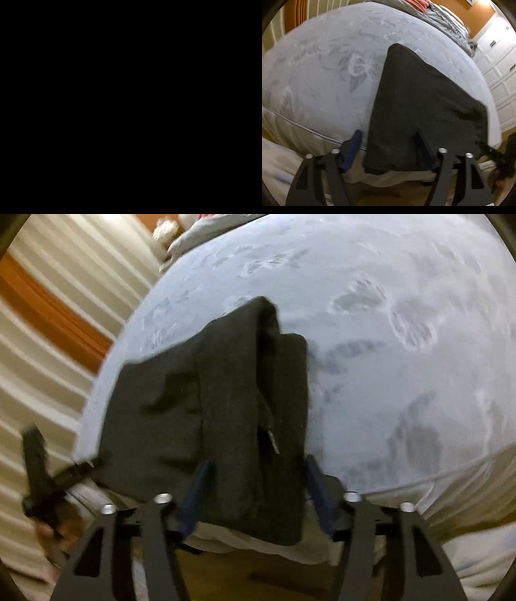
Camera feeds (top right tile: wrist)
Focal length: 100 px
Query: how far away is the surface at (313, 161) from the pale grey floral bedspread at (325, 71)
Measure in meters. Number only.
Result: 0.13
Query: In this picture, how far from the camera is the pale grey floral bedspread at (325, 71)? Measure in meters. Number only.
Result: 0.13
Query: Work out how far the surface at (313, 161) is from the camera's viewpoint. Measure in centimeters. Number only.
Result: 5
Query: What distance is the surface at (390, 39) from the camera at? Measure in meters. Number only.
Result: 0.23
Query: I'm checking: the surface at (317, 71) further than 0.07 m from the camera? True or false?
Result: True
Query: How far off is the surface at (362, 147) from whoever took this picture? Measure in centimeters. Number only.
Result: 11
